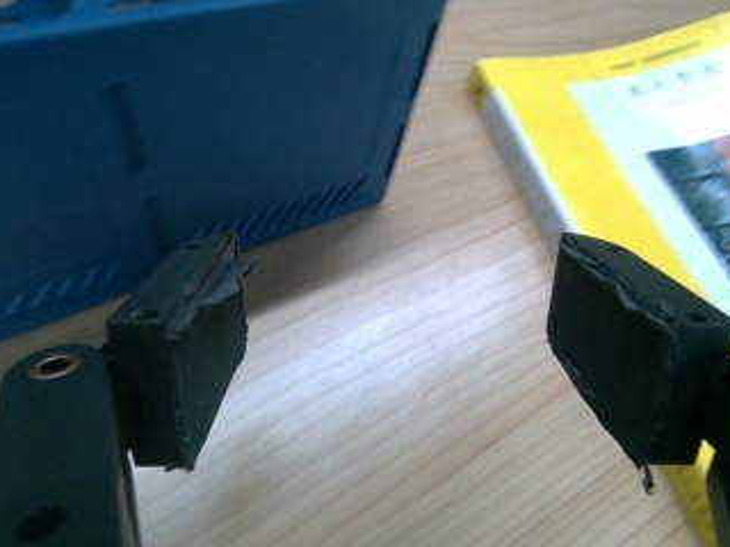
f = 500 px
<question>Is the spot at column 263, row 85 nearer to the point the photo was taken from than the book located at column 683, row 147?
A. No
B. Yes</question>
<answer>B. Yes</answer>
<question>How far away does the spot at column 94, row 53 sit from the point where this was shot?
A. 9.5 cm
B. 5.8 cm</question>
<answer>A. 9.5 cm</answer>
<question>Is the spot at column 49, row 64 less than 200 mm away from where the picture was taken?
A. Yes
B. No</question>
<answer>A. Yes</answer>
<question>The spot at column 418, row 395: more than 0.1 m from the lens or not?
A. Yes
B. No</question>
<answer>A. Yes</answer>
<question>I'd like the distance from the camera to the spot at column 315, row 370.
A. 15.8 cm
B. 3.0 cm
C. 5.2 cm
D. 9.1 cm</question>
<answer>A. 15.8 cm</answer>
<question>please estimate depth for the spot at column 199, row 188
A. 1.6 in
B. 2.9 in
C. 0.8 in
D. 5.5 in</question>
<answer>D. 5.5 in</answer>
